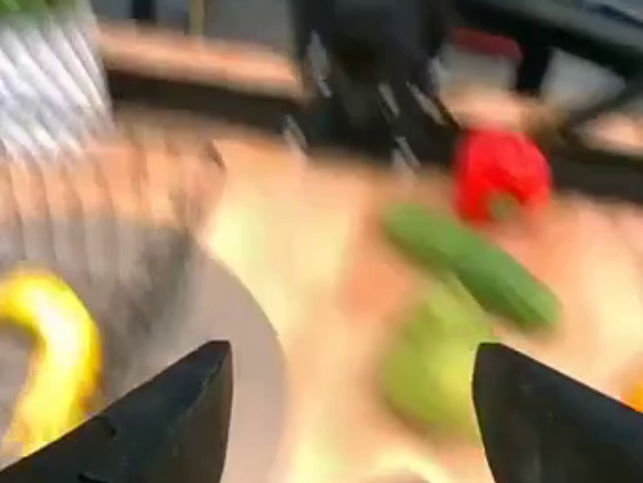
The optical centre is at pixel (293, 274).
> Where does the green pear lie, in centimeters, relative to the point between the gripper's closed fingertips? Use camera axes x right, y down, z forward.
6.7, 2.9, 24.4
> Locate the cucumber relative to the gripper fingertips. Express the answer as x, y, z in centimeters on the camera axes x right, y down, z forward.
12.2, -2.4, 34.1
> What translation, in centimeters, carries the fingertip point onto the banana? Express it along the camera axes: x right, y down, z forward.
-15.7, 2.9, 25.8
